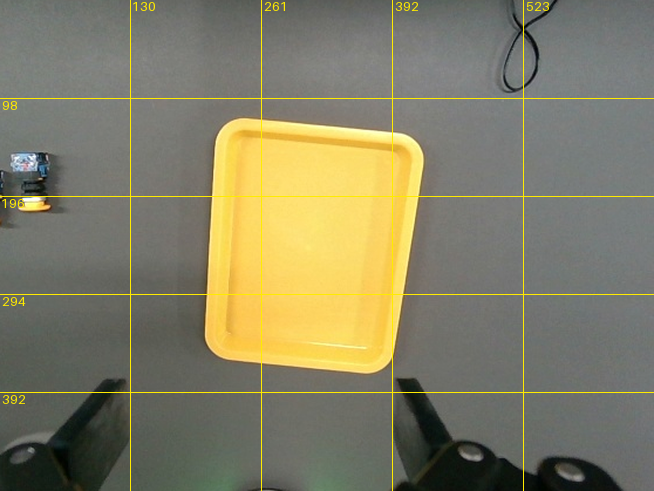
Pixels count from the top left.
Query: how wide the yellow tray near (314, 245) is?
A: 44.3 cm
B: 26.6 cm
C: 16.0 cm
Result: B
